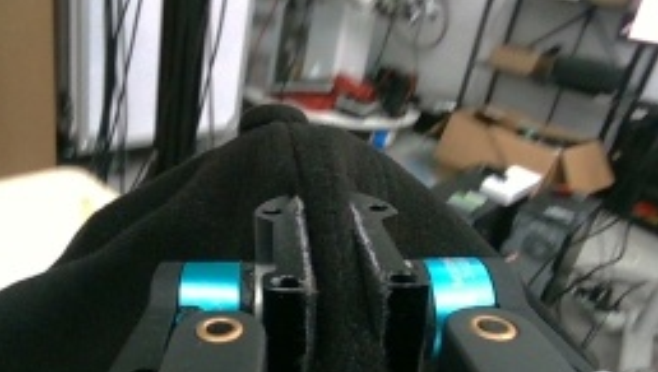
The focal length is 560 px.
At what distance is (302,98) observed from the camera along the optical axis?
289.5 cm

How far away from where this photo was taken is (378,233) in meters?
0.106

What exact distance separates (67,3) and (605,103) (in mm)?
2425

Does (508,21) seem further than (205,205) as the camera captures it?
Yes

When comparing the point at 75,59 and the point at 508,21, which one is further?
the point at 508,21

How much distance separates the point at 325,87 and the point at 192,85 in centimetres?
173.0

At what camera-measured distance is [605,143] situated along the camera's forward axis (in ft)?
8.920

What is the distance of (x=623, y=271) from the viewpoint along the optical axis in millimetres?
2126

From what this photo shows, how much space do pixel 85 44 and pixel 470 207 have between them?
132.5cm

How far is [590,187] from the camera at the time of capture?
245.1cm

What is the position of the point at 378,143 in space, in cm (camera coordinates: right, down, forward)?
(25.0, -21.6, 296.0)

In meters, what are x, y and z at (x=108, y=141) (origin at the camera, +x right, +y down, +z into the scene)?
(-0.478, -0.098, 1.162)

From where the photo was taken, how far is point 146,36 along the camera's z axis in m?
1.869

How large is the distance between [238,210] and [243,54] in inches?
95.38

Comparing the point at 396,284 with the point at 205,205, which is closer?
the point at 396,284

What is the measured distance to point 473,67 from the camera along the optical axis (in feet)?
10.284

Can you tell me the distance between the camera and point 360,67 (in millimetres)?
3147

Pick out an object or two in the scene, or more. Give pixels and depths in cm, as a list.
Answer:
- black cloth (108, 299): 11.5 cm
